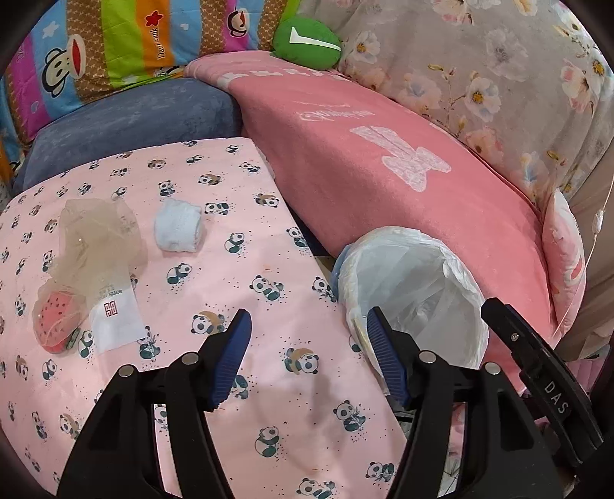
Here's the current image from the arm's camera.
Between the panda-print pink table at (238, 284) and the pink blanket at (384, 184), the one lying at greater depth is the pink blanket.
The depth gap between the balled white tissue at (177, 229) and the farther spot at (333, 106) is 0.35m.
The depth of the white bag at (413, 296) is 0.42m.
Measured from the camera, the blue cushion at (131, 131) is 0.43m away.
